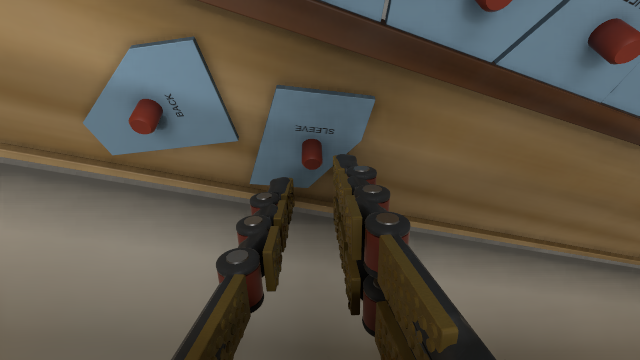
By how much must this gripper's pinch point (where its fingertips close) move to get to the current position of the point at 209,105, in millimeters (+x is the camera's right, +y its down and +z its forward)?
(-58, -55, 4)

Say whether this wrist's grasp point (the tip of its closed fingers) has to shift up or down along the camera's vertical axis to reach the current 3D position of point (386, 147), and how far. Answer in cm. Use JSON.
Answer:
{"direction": "up", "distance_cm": 3.5}

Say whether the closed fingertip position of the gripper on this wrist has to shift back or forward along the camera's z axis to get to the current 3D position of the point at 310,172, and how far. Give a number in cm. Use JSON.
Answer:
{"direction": "forward", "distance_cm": 5.1}

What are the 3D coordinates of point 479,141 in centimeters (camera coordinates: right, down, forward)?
(10.6, -2.6, 20.6)

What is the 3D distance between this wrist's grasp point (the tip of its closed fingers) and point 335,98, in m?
0.060

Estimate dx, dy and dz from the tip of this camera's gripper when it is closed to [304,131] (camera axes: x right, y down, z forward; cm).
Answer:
(-0.6, -4.3, 2.1)

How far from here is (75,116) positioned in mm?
180

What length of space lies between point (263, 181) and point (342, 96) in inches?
3.54

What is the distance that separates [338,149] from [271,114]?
0.164 feet

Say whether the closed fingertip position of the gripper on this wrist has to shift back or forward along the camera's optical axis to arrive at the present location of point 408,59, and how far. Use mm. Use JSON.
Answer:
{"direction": "back", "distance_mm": 29}

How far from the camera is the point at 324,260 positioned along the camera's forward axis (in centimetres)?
26.7

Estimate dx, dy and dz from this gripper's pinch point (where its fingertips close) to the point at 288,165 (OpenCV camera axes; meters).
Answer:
(-0.018, -0.023, 0.044)

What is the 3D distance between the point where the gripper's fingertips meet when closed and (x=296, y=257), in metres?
0.107

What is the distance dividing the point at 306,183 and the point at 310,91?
0.259 ft

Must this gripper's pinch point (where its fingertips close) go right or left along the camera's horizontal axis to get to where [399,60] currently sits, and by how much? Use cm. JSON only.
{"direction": "right", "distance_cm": 4.0}

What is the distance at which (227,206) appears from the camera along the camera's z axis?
268 millimetres

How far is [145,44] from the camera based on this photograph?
147 millimetres

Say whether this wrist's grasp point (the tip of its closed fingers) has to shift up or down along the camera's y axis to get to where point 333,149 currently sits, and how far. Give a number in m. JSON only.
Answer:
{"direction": "up", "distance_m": 0.033}

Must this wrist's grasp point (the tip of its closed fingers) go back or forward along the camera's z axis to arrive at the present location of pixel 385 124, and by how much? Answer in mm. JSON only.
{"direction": "forward", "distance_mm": 24}

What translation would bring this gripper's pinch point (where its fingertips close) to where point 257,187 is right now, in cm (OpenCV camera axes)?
(-4.4, -0.8, 6.8)
